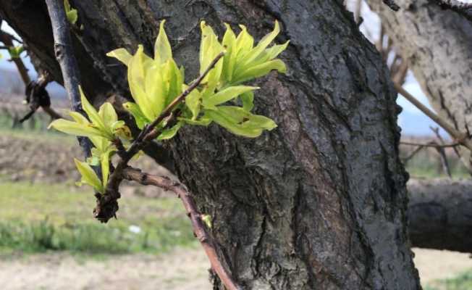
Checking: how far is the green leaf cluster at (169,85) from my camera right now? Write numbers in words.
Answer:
fifty-two centimetres
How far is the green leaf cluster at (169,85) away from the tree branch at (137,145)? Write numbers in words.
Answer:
four centimetres
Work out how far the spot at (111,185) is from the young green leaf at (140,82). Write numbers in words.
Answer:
eight centimetres
